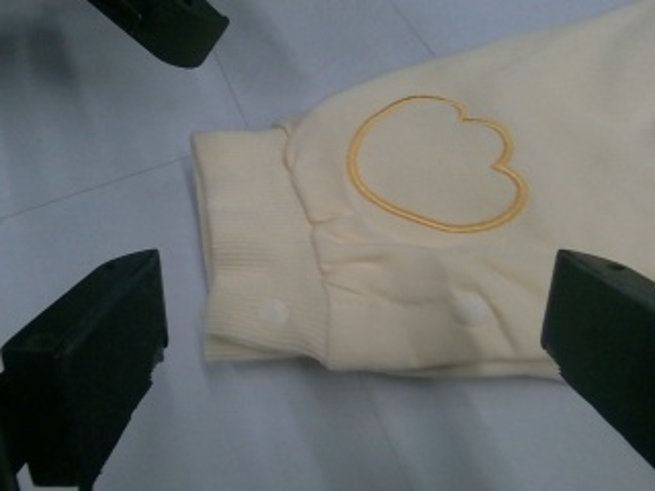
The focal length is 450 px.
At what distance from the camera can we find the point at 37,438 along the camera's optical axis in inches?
2.40

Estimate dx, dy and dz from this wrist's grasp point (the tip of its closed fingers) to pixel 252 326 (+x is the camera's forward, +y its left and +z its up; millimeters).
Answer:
(11, 26, -16)

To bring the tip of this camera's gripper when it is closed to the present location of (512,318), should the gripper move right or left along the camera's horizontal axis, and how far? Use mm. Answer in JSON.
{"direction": "right", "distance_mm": 47}

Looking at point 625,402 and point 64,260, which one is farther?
point 64,260

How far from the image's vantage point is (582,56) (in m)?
0.182

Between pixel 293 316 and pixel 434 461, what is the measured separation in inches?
2.28

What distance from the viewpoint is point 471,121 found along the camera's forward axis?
0.165m

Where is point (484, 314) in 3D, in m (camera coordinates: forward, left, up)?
(0.128, -0.045, -0.020)

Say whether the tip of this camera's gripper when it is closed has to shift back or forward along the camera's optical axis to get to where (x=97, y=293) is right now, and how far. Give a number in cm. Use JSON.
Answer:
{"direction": "back", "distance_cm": 3.9}

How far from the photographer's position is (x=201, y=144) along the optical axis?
0.152 m

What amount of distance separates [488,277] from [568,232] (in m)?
0.033

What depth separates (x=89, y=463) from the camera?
6.5 centimetres

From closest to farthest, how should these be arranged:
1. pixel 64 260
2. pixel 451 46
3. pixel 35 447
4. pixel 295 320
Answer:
pixel 35 447 → pixel 295 320 → pixel 64 260 → pixel 451 46

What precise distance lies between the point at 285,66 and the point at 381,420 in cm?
15.6

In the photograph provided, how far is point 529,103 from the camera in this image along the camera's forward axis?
169mm

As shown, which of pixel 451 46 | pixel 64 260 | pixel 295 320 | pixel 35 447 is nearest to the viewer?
pixel 35 447

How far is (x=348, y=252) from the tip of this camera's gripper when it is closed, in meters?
0.020

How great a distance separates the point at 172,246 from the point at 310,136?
0.064m

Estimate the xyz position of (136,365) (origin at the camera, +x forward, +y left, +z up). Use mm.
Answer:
(78, 34, -21)

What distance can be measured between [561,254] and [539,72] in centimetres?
11.9

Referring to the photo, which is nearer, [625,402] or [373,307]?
[625,402]

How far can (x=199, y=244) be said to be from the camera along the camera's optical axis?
0.161 m

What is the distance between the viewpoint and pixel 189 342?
144 millimetres

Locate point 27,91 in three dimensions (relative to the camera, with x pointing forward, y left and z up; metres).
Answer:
(0.198, 0.137, 0.071)

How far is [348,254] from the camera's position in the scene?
0.131 meters

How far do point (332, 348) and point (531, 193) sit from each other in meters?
0.085

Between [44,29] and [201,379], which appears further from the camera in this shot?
[44,29]
